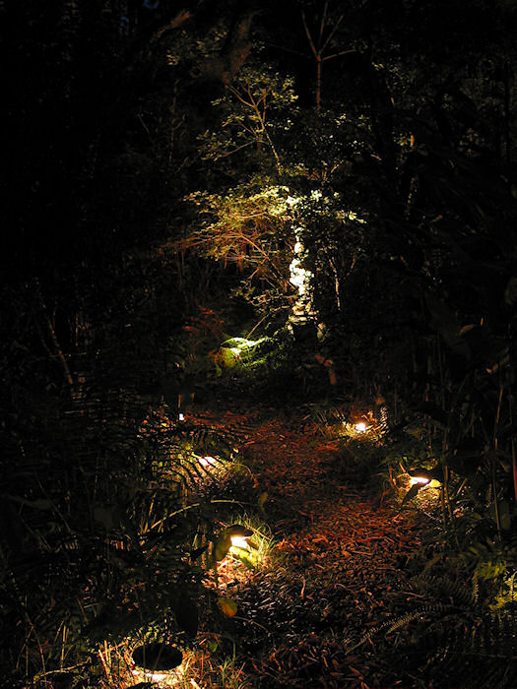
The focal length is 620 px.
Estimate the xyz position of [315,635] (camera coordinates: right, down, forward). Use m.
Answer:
(0.21, 1.09, 2.31)

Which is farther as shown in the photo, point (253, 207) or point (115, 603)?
point (253, 207)

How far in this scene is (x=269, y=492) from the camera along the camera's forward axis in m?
3.63

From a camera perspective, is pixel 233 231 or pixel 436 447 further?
pixel 233 231

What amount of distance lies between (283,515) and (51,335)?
1.59 metres

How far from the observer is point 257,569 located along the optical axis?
2.79 metres

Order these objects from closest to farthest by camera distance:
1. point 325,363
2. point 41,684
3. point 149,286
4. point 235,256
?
point 41,684 < point 149,286 < point 325,363 < point 235,256

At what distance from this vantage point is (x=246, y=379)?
5883 millimetres

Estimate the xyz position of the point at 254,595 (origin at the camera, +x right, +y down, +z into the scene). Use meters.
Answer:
(-0.02, 1.05, 2.58)

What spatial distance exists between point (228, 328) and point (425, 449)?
4.55 metres

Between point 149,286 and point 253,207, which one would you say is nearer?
point 149,286

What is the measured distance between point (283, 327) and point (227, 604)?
453cm

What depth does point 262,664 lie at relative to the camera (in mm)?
2150

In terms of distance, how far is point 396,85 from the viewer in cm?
516

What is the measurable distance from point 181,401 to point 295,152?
2.62m

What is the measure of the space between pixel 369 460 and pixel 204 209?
2.97 m

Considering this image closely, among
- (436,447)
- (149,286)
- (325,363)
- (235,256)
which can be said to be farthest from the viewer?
(235,256)

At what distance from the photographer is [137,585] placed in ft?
7.16

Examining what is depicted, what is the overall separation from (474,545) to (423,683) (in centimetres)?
60

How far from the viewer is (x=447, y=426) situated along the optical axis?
2664mm

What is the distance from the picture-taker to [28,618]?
6.15 ft

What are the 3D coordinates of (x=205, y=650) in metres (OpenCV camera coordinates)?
(-0.19, 1.07, 2.16)

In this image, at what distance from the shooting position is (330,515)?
130 inches
